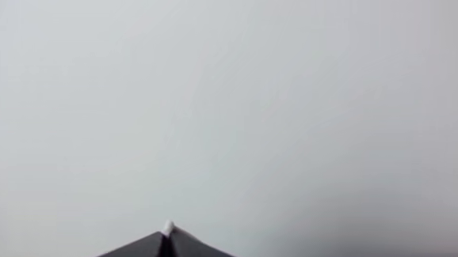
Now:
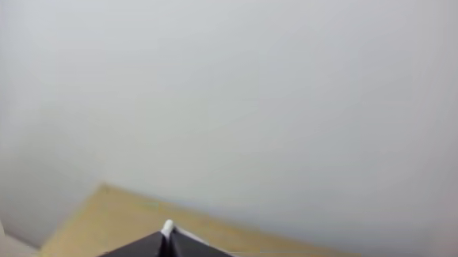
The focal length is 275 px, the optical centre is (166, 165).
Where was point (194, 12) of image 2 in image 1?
[158, 188]
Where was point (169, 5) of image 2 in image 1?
[128, 178]
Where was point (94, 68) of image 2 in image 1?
[58, 236]
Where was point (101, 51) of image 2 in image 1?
[61, 220]
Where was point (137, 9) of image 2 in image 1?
[91, 178]
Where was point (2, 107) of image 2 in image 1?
out of view
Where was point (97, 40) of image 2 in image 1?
[56, 208]
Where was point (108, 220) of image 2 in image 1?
out of view
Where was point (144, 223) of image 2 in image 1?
out of view
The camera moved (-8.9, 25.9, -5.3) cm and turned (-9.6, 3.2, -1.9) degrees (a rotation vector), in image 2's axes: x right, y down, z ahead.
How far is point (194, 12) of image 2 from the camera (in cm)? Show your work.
In image 1: (158, 188)
Lens distortion: too large to triangulate
Depth ≈ 46.6 cm
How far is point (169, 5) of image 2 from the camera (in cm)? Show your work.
In image 1: (128, 178)
Lens distortion: too large to triangulate
Depth ≈ 47.0 cm
